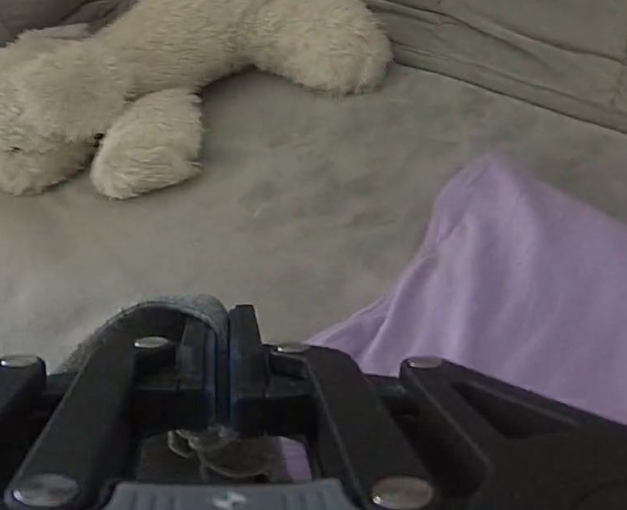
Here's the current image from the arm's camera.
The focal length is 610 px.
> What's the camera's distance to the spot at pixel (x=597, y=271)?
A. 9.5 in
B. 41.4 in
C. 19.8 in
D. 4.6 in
A.
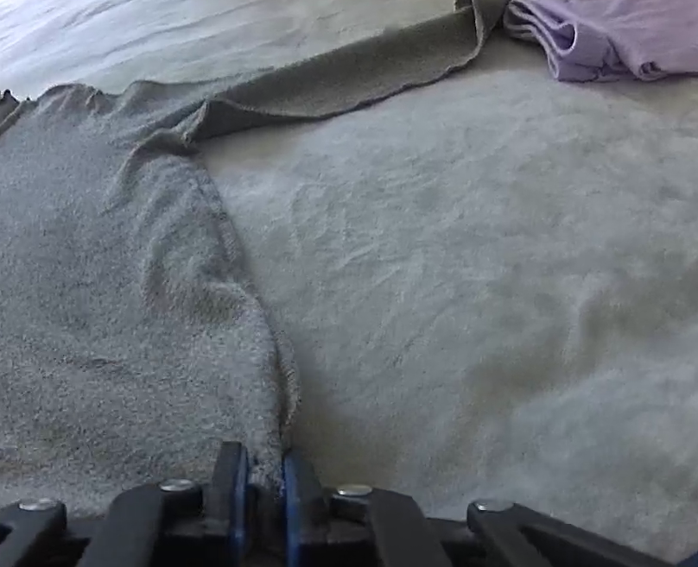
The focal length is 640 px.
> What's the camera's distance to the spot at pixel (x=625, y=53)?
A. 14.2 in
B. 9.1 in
A.
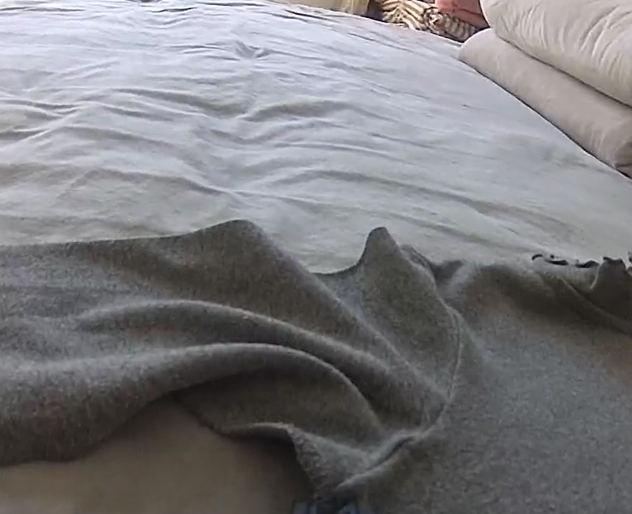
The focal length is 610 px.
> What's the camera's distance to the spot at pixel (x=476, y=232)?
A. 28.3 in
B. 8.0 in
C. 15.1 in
C.
